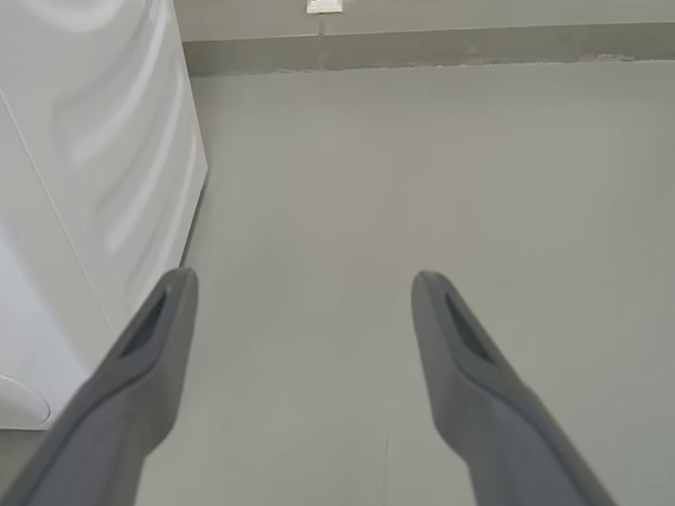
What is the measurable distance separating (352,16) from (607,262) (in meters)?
0.591

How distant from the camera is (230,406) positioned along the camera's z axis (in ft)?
1.648

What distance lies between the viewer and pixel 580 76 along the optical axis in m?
0.863

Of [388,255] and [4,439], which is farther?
[388,255]

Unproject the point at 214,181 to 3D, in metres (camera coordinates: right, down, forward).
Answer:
(-0.167, -0.097, 0.723)

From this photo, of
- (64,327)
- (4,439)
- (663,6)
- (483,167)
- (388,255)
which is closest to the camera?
(64,327)

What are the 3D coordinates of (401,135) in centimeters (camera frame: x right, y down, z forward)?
(9.3, -17.0, 77.8)

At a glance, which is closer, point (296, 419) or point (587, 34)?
point (296, 419)

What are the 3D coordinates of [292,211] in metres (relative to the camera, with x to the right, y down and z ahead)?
(-0.057, -0.052, 0.678)

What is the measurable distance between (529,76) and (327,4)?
0.363 meters

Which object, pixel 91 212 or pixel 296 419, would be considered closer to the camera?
pixel 91 212

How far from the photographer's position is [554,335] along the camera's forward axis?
538 millimetres

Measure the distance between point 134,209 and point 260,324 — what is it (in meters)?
0.178

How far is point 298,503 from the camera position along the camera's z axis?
0.443 m

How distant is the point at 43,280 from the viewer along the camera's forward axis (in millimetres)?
335

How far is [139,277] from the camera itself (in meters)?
0.486

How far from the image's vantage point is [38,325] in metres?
0.358

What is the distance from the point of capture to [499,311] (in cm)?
56.0

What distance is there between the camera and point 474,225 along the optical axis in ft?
2.115

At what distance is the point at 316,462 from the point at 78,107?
33.8 cm

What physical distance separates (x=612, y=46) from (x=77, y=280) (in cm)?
89.8

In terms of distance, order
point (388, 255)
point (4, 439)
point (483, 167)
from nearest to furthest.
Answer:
point (4, 439), point (388, 255), point (483, 167)

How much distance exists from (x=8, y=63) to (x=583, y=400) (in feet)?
1.659
